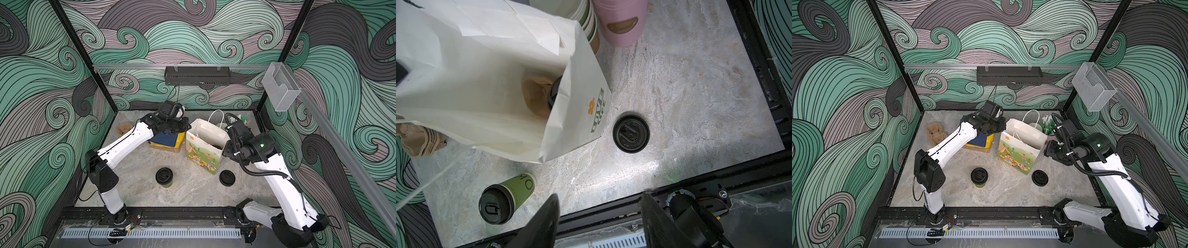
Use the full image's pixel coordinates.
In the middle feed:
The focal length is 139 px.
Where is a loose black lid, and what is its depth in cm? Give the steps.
Pixel: (631, 134)
Edges: (613, 134), (649, 134)
Size in the image = 649 - 613 = 36 px
Actual size ≈ 8.7 cm
Distance = focal length * actual size / size in the image = 139 * 8.7 / 36 = 33.6 cm
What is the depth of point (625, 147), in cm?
33.5
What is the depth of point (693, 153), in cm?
33.4
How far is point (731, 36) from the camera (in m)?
0.304
